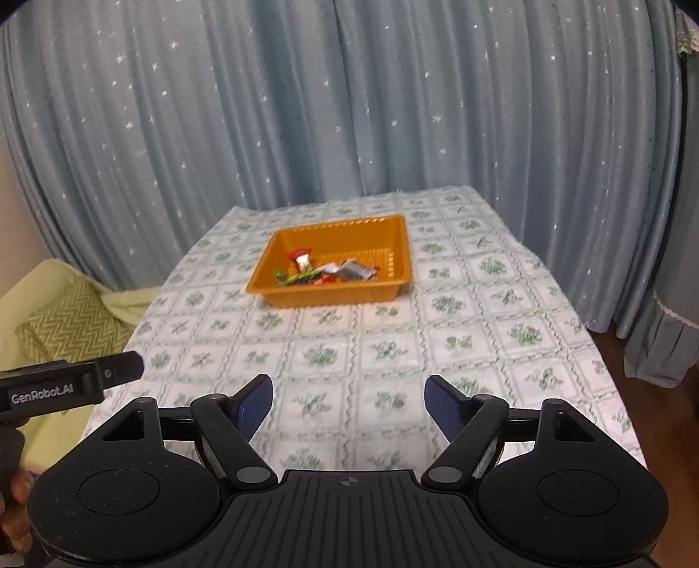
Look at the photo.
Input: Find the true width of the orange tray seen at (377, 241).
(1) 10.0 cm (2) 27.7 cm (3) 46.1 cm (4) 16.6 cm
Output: (2)
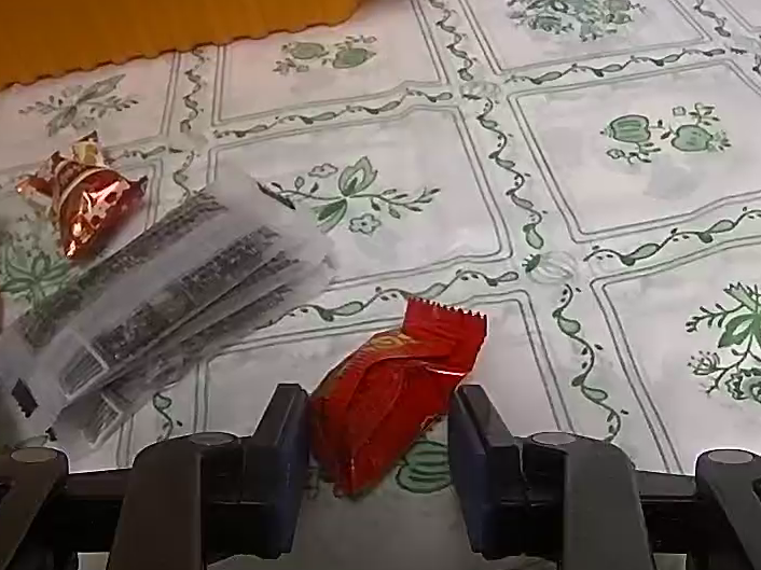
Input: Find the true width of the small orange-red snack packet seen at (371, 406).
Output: 2.0 cm.
